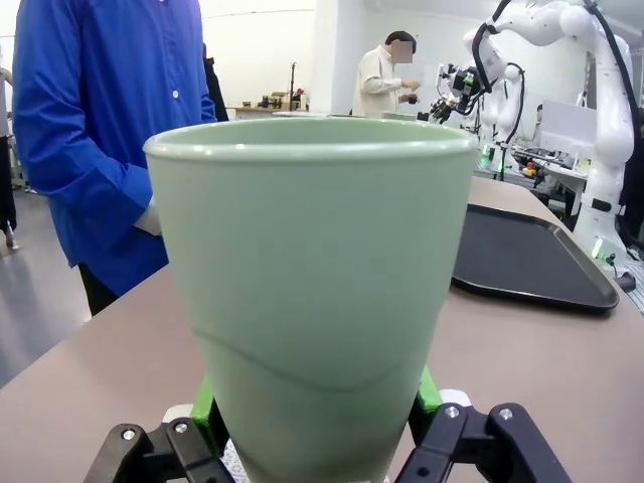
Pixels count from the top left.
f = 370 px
1. Can you tell how far the cup at [314, 282] is from the camera, in inches?
Roughly 2.4 inches
2. How far is the point at [255, 445] from me, looking through this camera, in inches?
Roughly 3.5 inches
3. Range to the point at [533, 19], in inches?
Roughly 30.4 inches
